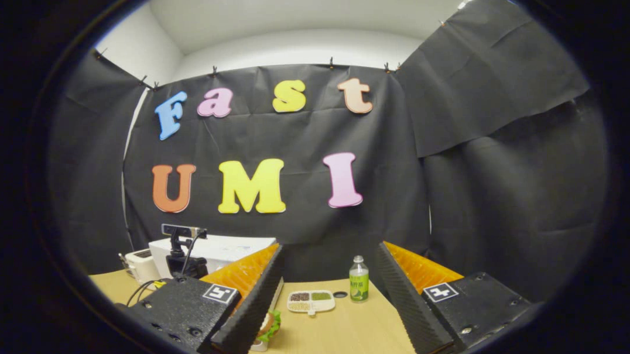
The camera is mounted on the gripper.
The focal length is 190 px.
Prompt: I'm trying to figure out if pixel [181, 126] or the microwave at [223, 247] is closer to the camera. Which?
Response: the microwave at [223, 247]

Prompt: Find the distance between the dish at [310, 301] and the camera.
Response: 52.5 cm

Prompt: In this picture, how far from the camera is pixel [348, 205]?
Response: 87.0 cm

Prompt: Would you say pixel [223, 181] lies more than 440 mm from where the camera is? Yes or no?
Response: yes

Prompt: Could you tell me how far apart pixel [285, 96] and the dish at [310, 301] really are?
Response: 113.3 cm

